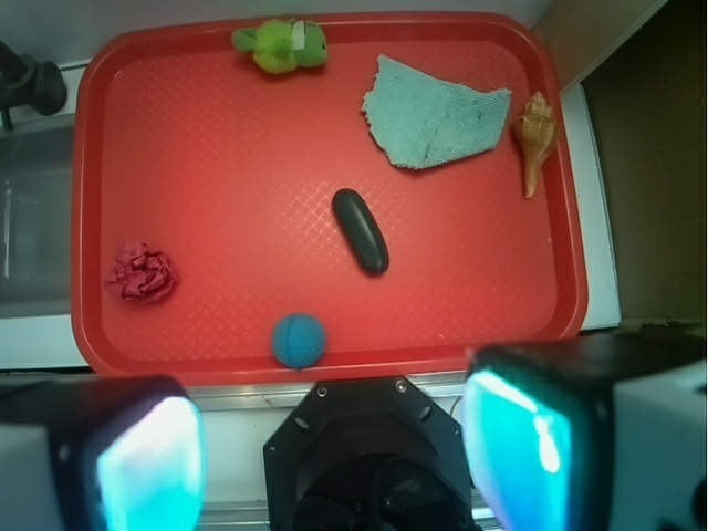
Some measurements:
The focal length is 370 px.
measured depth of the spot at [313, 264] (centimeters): 29.3
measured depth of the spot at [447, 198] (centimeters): 30.3
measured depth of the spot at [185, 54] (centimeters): 30.6
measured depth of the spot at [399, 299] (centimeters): 29.3
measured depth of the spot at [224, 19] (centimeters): 29.9
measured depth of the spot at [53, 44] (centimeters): 29.3
